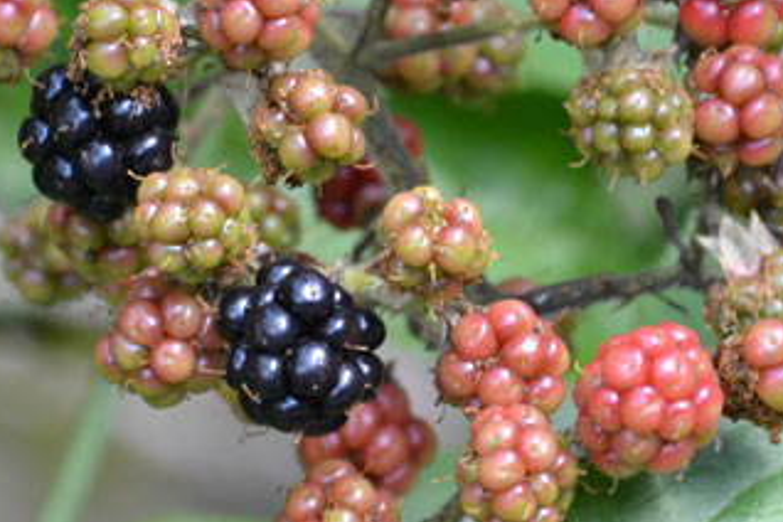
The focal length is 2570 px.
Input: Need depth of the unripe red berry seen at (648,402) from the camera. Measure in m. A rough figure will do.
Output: 0.20
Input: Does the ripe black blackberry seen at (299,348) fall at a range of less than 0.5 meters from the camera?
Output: Yes.
